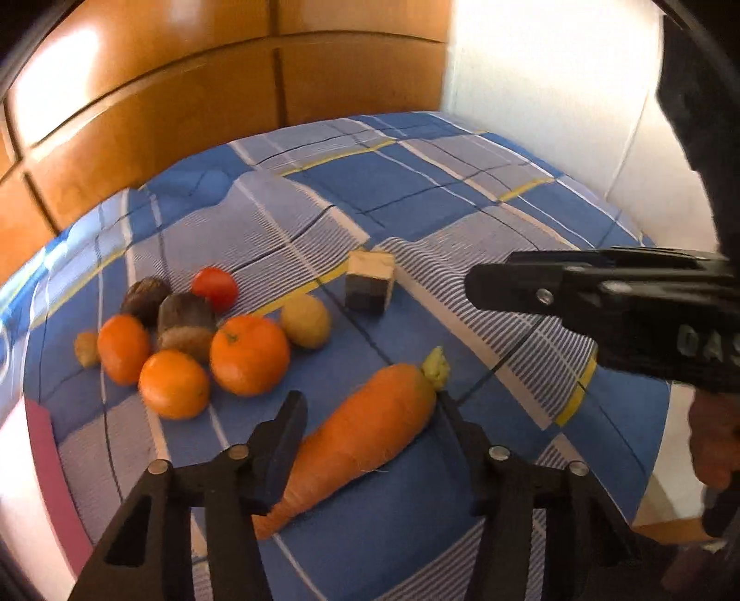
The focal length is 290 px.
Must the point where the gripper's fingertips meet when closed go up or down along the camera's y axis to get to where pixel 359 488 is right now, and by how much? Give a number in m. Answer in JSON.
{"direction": "down", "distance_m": 0.036}

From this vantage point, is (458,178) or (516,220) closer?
(516,220)

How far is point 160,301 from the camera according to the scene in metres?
0.144

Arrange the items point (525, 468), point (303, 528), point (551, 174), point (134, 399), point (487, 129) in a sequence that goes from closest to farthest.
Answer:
point (525, 468), point (303, 528), point (134, 399), point (551, 174), point (487, 129)

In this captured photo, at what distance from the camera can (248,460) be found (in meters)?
0.071

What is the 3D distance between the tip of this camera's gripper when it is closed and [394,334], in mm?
38

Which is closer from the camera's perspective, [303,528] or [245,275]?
[303,528]

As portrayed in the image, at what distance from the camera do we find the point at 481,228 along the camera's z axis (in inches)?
8.40

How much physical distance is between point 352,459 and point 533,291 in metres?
0.088

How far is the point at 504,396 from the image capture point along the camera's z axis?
12.8 cm

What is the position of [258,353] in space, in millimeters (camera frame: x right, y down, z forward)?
(-47, 14, 116)

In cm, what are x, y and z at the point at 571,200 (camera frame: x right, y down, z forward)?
(26.0, -15.6, 26.9)

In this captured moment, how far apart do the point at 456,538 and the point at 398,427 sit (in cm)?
6.0

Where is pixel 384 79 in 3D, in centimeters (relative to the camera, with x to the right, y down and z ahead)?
(3.1, -43.7, 37.3)

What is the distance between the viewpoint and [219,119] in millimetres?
278

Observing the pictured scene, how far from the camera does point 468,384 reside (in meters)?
0.132

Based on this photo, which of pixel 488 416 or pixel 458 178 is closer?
pixel 488 416

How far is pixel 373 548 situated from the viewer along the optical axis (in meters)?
0.090

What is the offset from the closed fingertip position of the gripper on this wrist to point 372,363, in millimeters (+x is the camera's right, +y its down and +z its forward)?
(3, -14, 12)

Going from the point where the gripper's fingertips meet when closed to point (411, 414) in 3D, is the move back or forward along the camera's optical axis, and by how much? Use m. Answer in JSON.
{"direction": "back", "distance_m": 0.026}

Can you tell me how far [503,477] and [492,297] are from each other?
0.067m

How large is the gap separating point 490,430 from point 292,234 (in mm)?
180

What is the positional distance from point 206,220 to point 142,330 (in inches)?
5.10

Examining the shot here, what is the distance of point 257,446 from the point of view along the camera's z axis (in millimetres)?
78

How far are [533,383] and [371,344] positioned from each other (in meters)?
0.089

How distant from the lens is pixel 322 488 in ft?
0.304

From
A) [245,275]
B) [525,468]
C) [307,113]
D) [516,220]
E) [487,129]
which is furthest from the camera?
[487,129]
